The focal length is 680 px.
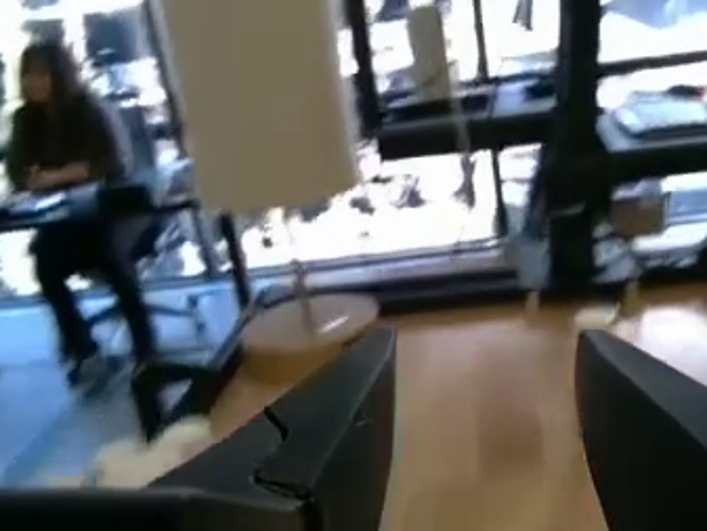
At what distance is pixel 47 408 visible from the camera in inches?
106.42

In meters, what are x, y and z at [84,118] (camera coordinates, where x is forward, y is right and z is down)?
(2.575, -0.978, -0.542)

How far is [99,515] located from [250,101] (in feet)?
1.89

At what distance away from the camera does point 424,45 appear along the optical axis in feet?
4.90

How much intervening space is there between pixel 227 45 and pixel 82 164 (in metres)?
2.19

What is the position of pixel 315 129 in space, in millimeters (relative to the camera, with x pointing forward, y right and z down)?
(606, -32, -122)

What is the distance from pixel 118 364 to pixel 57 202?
905mm

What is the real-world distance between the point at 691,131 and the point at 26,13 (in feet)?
10.98

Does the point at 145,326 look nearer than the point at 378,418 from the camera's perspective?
No

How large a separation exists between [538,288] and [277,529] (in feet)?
2.32

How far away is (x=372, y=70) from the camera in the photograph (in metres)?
1.26

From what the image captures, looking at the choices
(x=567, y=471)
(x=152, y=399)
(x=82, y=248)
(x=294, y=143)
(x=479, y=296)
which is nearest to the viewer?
(x=567, y=471)

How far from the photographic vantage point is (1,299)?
3.84 meters

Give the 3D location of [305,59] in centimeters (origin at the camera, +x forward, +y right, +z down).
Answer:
(58.5, -4.1, -17.7)

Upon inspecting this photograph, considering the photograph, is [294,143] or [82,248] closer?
[294,143]

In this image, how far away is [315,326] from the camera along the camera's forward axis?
27.18 inches

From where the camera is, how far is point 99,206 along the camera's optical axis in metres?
2.14

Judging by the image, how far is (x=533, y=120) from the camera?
1.15 metres

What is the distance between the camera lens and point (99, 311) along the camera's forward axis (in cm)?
291.5

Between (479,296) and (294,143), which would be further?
(479,296)

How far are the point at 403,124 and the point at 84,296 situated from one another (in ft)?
6.76

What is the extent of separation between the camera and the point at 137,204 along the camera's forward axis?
2.10 metres

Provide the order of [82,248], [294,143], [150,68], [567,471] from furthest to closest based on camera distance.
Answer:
[150,68] → [82,248] → [294,143] → [567,471]
